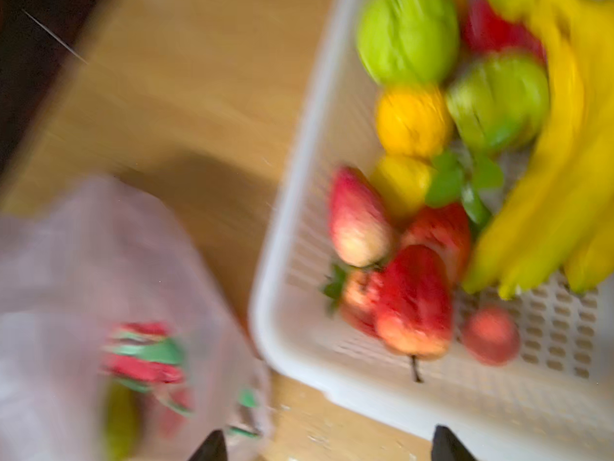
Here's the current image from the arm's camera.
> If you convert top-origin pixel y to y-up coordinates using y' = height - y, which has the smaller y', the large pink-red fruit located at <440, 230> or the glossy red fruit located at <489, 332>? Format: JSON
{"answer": "the glossy red fruit"}
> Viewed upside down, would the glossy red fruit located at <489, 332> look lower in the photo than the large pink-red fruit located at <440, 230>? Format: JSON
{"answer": "no"}
